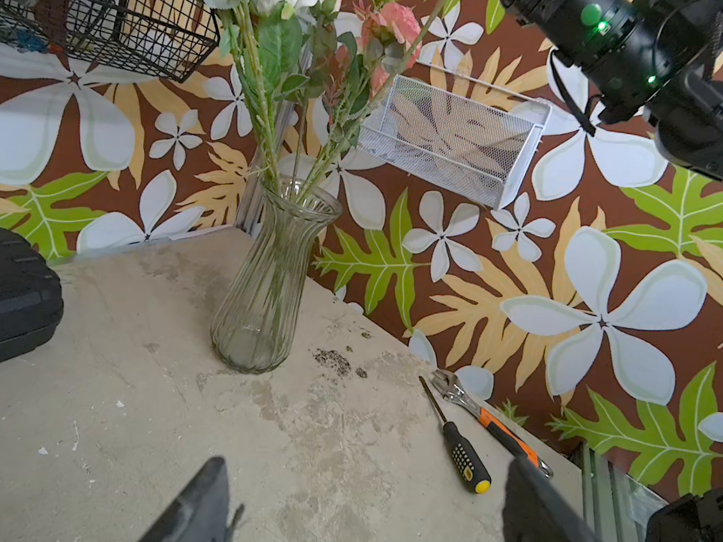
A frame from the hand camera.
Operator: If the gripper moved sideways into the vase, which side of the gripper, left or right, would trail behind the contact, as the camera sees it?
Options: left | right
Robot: right
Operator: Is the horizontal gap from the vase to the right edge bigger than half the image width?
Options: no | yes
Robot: yes
